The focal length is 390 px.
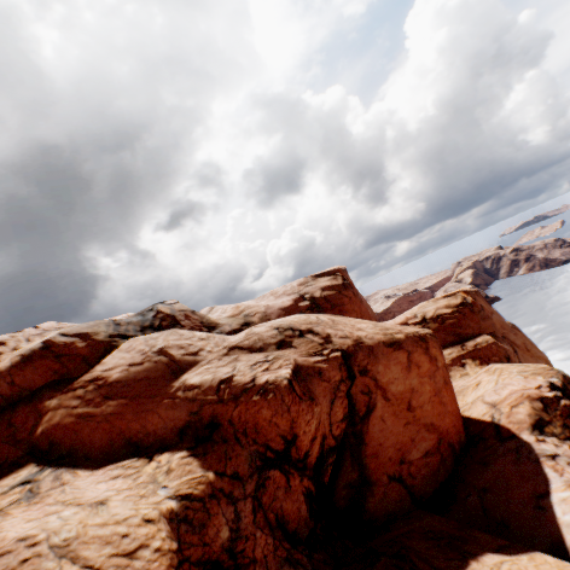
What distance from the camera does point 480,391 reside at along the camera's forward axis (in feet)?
88.3

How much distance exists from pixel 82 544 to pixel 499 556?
48.4 feet

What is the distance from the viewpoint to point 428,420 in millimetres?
22551

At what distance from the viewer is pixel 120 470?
16.8 metres

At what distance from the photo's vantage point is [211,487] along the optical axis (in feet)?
52.2

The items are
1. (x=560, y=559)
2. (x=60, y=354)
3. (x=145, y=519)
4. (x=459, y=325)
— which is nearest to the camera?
(x=145, y=519)

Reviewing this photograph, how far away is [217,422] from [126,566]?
24.1 ft

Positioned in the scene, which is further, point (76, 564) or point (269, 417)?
point (269, 417)

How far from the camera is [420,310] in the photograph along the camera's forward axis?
4498cm

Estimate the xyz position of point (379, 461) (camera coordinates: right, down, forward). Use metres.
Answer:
(5.27, 9.76, 21.03)

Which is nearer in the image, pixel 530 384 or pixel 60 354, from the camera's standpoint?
pixel 60 354

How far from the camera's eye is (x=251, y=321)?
91.1 ft

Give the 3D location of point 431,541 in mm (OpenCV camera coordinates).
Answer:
(6031, 10513, 15524)

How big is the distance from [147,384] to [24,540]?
9171 mm

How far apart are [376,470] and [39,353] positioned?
772 inches

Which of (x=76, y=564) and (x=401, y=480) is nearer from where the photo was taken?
(x=76, y=564)

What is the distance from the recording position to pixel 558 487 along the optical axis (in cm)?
1736

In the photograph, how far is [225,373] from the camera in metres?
20.2

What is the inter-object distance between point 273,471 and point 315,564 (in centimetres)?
384

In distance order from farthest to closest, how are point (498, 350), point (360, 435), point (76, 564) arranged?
point (498, 350), point (360, 435), point (76, 564)

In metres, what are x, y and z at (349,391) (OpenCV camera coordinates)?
(3.67, 6.01, 21.44)

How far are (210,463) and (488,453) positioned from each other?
16.1 metres

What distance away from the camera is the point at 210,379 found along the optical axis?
19.9m
